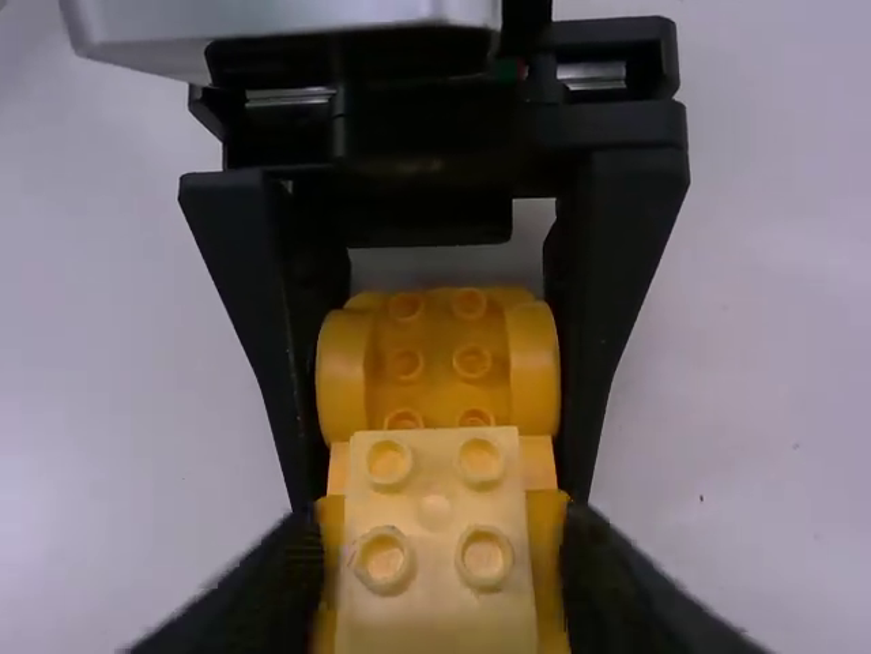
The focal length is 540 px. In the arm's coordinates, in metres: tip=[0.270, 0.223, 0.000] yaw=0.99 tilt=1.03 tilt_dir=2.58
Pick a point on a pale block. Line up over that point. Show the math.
Pale block: pixel (436, 511)
Spot straight below the gripper: (441, 529)
Offset right in the picture ≈ -0.001 m
Offset up in the picture ≈ 0.001 m
Picture right, in the arm's axes = (cos(yaw), sin(yaw)) = (cos(0.99), sin(0.99)) = (0.549, 0.836)
Picture up, in the arm's axes = (-sin(yaw), cos(yaw)) = (-0.836, 0.549)
Move = offset right × picture right + offset up × picture up = -0.001 × (0.549, 0.836) + 0.001 × (-0.836, 0.549) = (-0.001, 0.000) m
Target = tip + move = (0.270, 0.223) + (-0.001, 0.000) = (0.269, 0.223) m
Distance to move = √((-0.001)² + 0.000²) = 0.001 m
Lined up before moving (within 0.02 m)? 0.001 < 0.02, so yes
